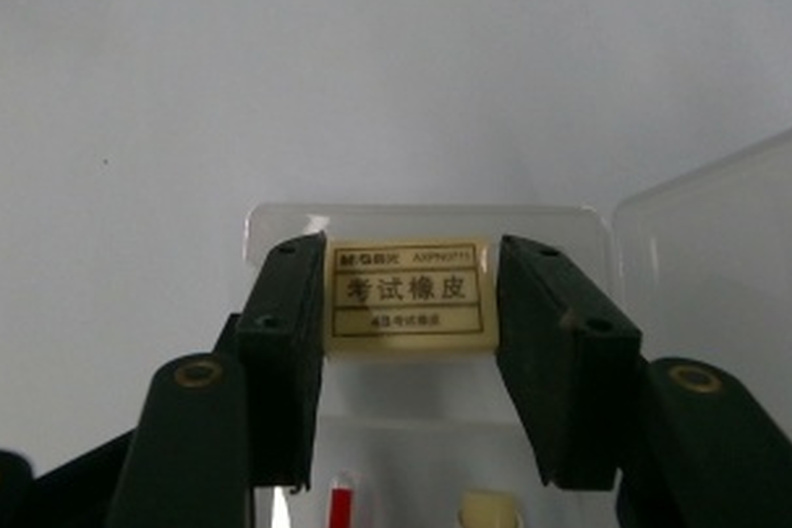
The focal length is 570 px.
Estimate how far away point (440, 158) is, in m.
0.141
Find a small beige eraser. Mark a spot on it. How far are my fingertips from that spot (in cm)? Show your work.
Where the fingertips would meet: pixel (399, 270), depth ≈ 11.2 cm
Small beige eraser: pixel (411, 307), depth ≈ 8.9 cm
Ahead = object depth - fingertip depth = 8.9 - 11.2 = -2.3 cm
Right of the fingertips ≈ 0.0 cm
Down from the fingertips ≈ 0.4 cm
Straight-line distance = √(ahead² + right² + down²) = √((-2.3)² + 0.0² + 0.4²) = 2.3 cm
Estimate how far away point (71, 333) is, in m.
0.136
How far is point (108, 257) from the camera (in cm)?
14.1
